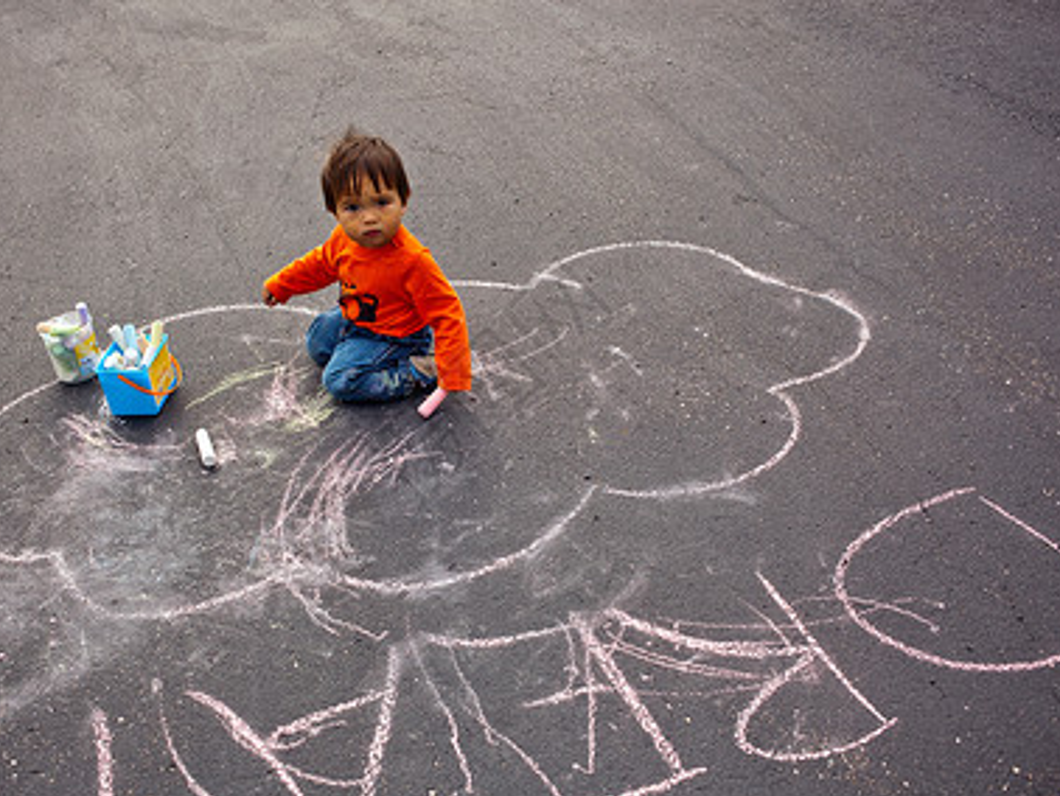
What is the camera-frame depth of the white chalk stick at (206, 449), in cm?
340.4
